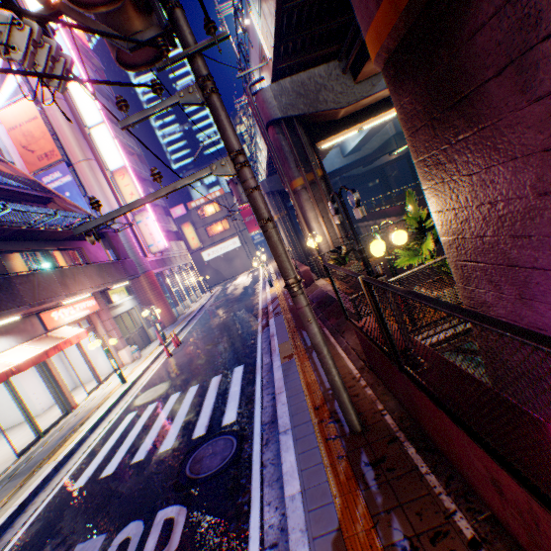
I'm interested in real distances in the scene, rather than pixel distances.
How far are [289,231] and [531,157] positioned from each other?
115 ft

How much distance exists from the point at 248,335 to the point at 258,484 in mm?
8320

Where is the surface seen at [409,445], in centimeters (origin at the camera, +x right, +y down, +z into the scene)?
(168, 216, 393)

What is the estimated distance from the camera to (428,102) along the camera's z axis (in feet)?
13.2

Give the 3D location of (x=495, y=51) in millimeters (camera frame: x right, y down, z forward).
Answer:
(1935, -1964, 2940)

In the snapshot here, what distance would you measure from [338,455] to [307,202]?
13.2 meters

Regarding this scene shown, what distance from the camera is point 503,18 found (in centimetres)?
276

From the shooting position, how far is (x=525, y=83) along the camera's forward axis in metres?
2.78

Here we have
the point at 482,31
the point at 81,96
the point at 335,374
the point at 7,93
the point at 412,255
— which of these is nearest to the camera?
the point at 482,31

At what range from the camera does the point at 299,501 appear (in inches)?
149

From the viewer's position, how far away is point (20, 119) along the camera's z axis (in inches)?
853

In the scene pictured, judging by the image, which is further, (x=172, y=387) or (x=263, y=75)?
(x=263, y=75)

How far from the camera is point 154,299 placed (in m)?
24.3

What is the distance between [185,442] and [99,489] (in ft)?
6.32

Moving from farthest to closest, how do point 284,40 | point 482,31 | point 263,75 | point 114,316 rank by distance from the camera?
point 114,316 → point 263,75 → point 284,40 → point 482,31

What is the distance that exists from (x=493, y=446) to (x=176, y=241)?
3590 cm

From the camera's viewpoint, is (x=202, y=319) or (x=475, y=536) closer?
(x=475, y=536)

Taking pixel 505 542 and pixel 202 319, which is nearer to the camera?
pixel 505 542

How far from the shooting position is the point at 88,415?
1077 cm

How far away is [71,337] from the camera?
1218 centimetres

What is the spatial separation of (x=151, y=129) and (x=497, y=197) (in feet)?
272

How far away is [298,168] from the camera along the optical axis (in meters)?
15.4

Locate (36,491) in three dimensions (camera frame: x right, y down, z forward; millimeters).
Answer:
(-5669, 5113, 7123)
